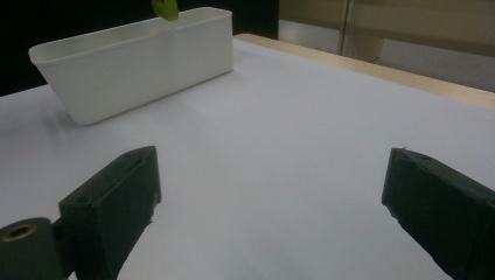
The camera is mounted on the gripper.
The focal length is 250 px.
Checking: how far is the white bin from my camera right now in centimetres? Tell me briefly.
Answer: The z-distance from the camera to the white bin is 32.7 centimetres.
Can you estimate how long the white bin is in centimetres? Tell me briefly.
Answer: The actual length of the white bin is close to 25.6 centimetres.
